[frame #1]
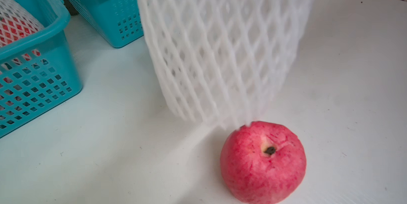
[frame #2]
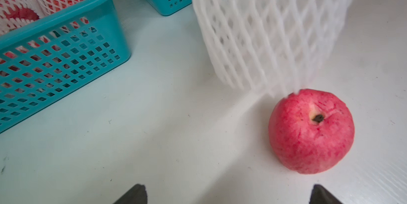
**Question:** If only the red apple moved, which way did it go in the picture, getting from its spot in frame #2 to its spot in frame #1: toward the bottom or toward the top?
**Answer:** Toward the bottom

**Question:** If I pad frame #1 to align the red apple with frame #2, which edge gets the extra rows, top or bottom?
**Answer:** Bottom

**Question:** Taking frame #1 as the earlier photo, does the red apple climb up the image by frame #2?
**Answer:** Yes

